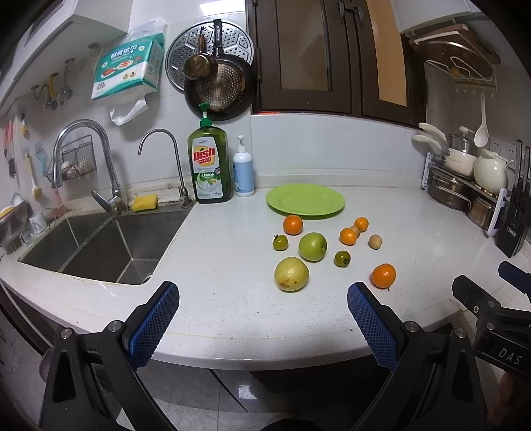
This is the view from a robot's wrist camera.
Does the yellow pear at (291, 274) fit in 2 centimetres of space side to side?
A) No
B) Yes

A)

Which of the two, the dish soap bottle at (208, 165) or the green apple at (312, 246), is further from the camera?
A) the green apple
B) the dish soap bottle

B)

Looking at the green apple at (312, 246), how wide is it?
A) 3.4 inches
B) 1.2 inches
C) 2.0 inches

C)

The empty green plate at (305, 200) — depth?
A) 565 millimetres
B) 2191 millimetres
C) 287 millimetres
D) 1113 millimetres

A)

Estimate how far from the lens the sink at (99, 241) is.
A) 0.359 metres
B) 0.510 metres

B)

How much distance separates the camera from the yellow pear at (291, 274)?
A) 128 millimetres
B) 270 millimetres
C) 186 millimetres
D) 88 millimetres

B)

